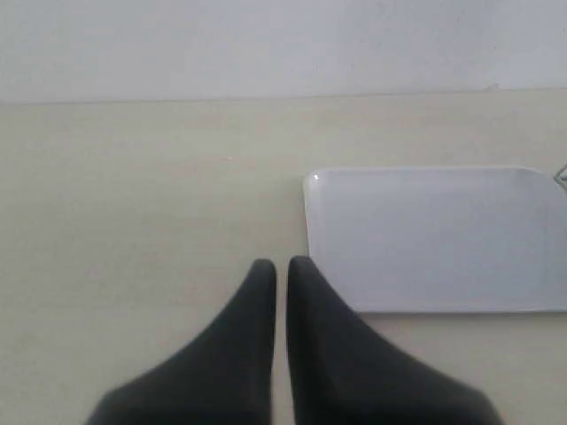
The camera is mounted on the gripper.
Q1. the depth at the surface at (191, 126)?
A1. Roughly 24.0 inches from the viewpoint.

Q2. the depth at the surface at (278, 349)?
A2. Roughly 12.6 inches from the viewpoint.

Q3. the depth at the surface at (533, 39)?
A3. Roughly 25.4 inches from the viewpoint.

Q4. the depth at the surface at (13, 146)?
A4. Roughly 22.2 inches from the viewpoint.

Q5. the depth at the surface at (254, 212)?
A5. Roughly 17.4 inches from the viewpoint.

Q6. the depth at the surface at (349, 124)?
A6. Roughly 23.8 inches from the viewpoint.

